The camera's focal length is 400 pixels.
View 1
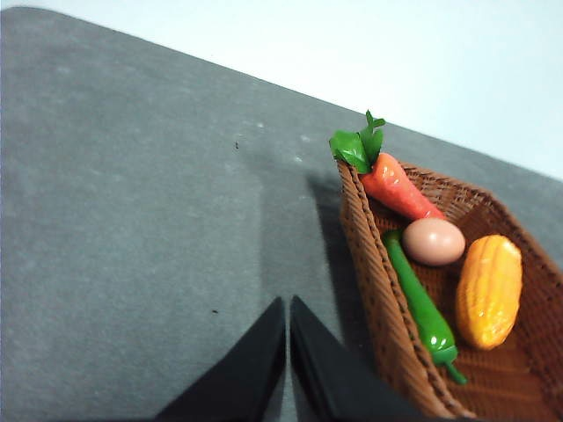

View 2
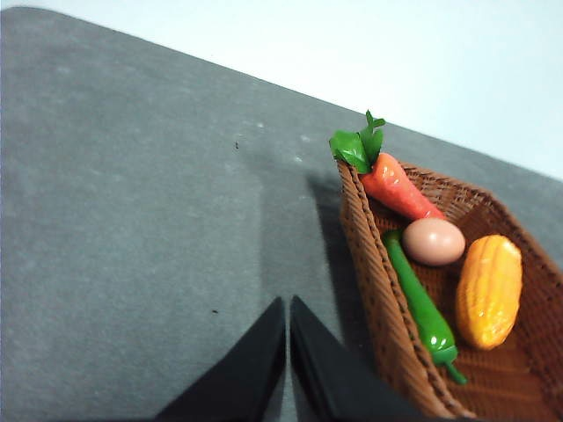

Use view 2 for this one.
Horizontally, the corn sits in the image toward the right.
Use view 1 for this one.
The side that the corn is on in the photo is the right.
